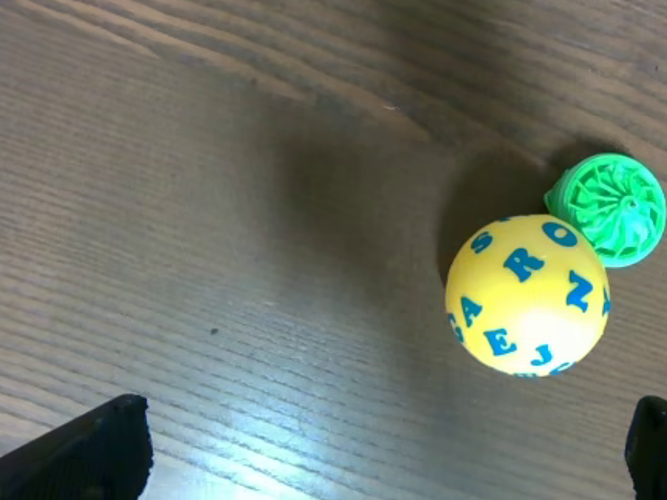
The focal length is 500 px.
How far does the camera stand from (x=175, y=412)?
0.771ft

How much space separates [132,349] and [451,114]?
0.611ft

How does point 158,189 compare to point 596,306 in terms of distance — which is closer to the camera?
point 596,306

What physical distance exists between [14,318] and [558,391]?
0.254 m

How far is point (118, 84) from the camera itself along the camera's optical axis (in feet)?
0.804

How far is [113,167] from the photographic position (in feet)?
0.795

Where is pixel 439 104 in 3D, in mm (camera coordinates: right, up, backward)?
(52, 72, -242)

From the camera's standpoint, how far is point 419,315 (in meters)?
0.236

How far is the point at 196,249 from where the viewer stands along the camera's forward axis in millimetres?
240

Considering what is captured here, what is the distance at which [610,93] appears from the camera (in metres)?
0.241

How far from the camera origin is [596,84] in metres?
0.242

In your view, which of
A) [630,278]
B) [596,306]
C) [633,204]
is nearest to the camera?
[596,306]

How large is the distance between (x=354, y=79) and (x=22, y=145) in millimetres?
157

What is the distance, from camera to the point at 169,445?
234 mm

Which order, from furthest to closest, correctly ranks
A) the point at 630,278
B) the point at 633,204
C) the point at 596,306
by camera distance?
the point at 630,278
the point at 633,204
the point at 596,306

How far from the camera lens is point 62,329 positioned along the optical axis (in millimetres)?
238

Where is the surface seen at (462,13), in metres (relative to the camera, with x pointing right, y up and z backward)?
(0.065, 0.119, -0.245)

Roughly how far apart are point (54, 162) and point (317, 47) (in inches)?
5.27

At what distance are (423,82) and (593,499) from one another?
0.717 feet

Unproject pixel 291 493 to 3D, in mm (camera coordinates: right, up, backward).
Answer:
(-19, -111, -232)

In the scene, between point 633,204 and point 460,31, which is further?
point 460,31

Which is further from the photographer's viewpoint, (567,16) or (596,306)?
(567,16)

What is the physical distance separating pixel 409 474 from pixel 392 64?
0.645 ft
